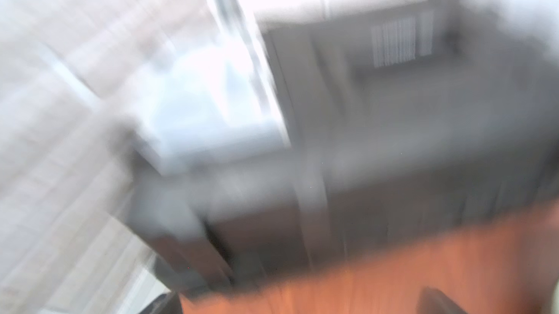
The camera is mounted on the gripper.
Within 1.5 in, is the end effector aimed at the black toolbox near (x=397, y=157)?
Nope.
